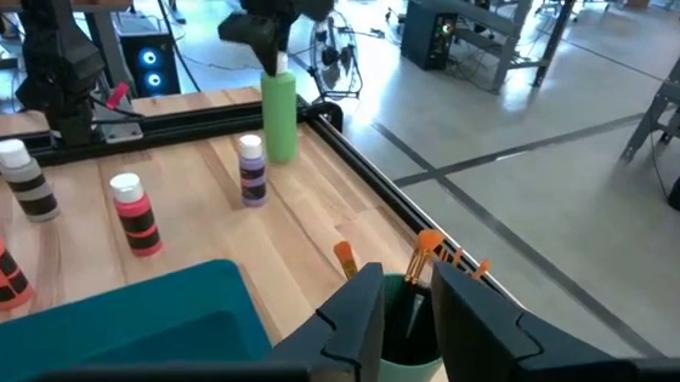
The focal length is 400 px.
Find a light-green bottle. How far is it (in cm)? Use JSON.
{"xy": [278, 86], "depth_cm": 54.9}
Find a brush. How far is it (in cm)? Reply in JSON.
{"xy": [344, 250], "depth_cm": 28.3}
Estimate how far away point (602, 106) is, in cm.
337.1
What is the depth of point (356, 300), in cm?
8.1
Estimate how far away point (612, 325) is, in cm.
156.8
